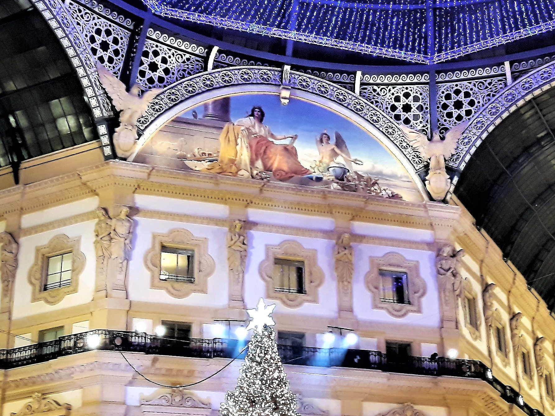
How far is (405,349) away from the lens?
32.1m

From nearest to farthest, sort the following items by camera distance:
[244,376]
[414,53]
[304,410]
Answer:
[244,376]
[304,410]
[414,53]

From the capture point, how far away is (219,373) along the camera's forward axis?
29.5 metres

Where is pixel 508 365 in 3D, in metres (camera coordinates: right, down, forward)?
(8.75, 5.97, 38.16)

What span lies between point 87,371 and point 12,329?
12.8 ft

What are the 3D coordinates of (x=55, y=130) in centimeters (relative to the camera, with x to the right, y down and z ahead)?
(-709, -244, 3315)

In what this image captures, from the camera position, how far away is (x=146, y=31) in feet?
109

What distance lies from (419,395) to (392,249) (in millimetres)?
5150

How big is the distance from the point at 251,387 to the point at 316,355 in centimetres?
791

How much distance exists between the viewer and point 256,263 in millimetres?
32029

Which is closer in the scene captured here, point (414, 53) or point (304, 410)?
point (304, 410)

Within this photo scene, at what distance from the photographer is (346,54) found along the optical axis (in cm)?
3587

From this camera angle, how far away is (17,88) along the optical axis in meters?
33.1

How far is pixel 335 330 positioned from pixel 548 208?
13941mm

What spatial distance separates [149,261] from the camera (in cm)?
3102

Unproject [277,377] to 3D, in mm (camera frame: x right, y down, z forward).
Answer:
(-1, 3867, 23100)

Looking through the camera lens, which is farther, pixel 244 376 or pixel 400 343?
pixel 400 343

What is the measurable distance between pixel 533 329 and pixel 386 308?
12620mm

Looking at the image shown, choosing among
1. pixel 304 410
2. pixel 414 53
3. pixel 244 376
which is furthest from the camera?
pixel 414 53

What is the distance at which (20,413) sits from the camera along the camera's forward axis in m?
29.3

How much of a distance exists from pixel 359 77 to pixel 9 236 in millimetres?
13031

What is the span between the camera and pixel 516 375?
3893 cm

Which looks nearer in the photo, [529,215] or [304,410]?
[304,410]
